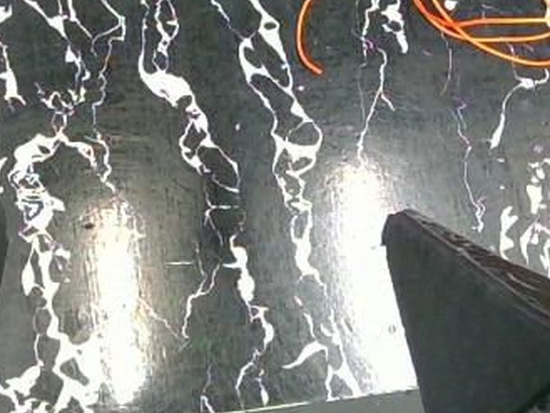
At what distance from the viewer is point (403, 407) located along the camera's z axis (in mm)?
359

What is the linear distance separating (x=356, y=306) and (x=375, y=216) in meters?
0.048

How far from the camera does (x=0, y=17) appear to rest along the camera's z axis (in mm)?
336

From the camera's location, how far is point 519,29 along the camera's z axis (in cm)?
35.2

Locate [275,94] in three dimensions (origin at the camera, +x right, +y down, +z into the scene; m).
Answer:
(0.000, -0.060, 0.346)

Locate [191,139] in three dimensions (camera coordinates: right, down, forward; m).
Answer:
(-0.045, -0.036, 0.344)

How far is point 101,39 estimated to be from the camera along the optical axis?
0.340 m

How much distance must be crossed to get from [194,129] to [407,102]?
11.3cm

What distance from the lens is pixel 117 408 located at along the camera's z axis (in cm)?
34.4

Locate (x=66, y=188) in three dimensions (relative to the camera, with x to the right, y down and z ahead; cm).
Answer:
(-11.2, -1.0, 34.0)

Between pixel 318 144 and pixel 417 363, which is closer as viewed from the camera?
pixel 417 363

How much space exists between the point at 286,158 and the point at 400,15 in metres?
0.098

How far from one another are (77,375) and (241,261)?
0.344 feet

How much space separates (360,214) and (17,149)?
18.6 cm

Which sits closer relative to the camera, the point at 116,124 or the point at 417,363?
the point at 417,363

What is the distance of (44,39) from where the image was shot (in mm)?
338

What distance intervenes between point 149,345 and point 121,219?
0.067 meters

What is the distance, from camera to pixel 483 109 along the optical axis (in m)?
0.352

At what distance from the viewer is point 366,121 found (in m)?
0.349

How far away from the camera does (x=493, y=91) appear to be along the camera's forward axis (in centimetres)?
35.2

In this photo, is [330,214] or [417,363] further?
[330,214]
